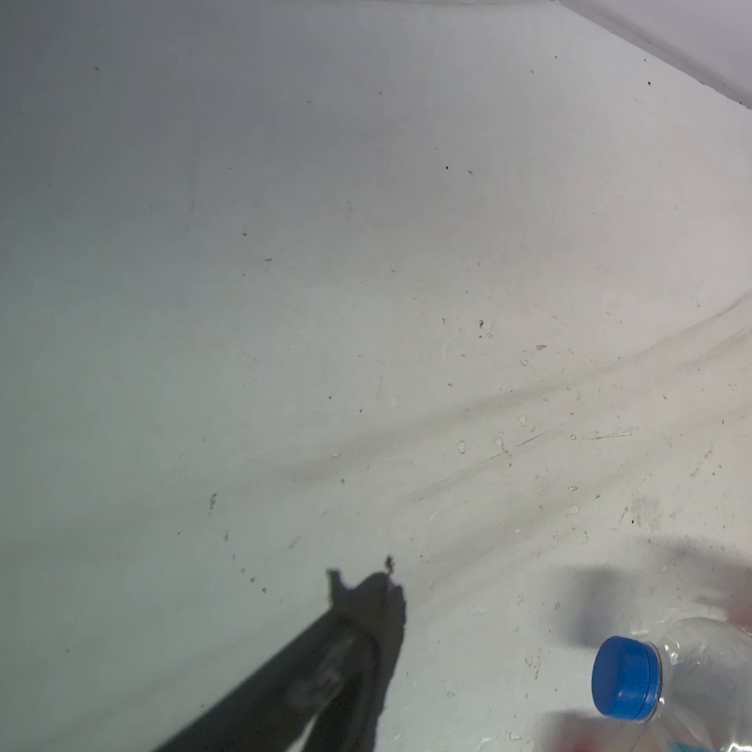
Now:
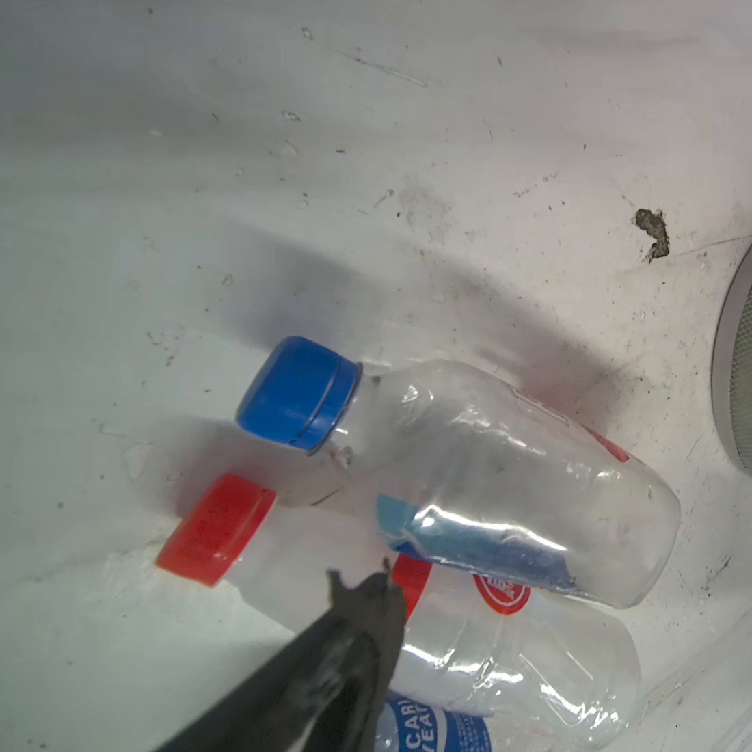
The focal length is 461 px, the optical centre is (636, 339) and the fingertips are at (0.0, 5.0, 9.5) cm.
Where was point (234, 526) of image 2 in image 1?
out of view
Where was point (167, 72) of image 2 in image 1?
[519, 493]
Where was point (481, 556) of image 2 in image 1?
out of view
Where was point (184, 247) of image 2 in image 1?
[536, 594]
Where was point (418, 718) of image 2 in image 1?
out of view
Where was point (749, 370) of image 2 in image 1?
out of view
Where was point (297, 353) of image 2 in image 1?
[626, 650]
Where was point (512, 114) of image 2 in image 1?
[678, 425]
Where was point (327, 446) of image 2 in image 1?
[654, 714]
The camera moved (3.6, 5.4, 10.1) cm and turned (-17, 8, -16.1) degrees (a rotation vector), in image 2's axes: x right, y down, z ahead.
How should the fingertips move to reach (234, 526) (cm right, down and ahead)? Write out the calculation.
Match in image 1: out of view, so can't triangulate
Estimated depth ≈ 14.5 cm
Right of the camera ≈ -12.6 cm
Down from the camera ≈ 5.5 cm
From the fingertips = (right, down, depth) - fingertips = (-12.6, 5.5, 14.5) - (0.0, 5.0, 9.5) = (-12.6, 0.5, 5.0) cm
Between the fingers? no
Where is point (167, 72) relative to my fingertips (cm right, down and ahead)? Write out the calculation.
Match in image 1: (519, 493)
Lens distortion: small
Without the rotation = (519, 493) rotated by (17, -8, 16.1) degrees = (434, 309)
Disparity in x = 434 - 167 = 267 px
Pixels from centre = 434 - 636 = -202 px
Depth = (focal length · move right - pixels from centre · move ahead) / disparity = (461 · 3.6 - (-202) · 10.1) / 267 = (1659.6 - (-2040.2)) / 267 = 3699.8 / 267 = 13.9 cm
Right of the camera ≈ -14.2 cm
Down from the camera ≈ -7.6 cm
From the fingertips = (right, down, depth) - fingertips = (-14.2, -7.6, 13.9) - (0.0, 5.0, 9.5) = (-14.2, -12.6, 4.4) cm
Between the fingers? no
